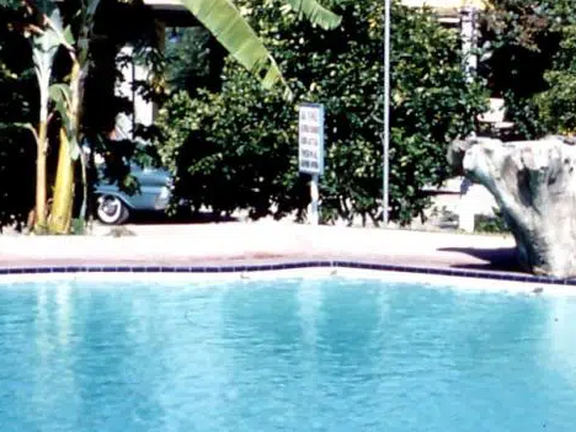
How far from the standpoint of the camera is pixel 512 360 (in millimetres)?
12222

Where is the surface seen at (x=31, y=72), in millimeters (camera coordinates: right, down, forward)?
(-3382, -1902, 20676)

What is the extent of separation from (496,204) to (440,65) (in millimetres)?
6804

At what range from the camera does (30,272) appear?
1693 centimetres

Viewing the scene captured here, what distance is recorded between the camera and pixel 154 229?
2116 cm

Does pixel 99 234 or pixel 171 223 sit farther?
pixel 171 223

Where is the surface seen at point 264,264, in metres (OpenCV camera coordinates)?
(-0.26, 0.53, 17.15)

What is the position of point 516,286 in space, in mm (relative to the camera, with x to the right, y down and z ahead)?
(2309, 710, 15588)

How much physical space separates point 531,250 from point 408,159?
6.86 meters

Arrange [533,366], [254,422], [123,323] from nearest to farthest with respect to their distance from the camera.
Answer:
[254,422], [533,366], [123,323]

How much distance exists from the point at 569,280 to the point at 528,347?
8.86ft

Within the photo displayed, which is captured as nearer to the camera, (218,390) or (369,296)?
(218,390)

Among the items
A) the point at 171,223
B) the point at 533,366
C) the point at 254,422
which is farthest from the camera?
the point at 171,223

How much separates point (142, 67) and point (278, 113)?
2188mm

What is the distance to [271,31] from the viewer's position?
22099 millimetres

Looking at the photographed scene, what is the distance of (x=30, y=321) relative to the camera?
47.2 ft

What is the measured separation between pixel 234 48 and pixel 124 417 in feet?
30.8

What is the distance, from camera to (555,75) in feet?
70.0

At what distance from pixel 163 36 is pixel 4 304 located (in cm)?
760

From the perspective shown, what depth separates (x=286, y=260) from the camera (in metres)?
17.4

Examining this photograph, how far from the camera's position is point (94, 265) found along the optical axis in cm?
1702

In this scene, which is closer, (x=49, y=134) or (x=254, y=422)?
(x=254, y=422)

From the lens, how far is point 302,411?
34.4 ft
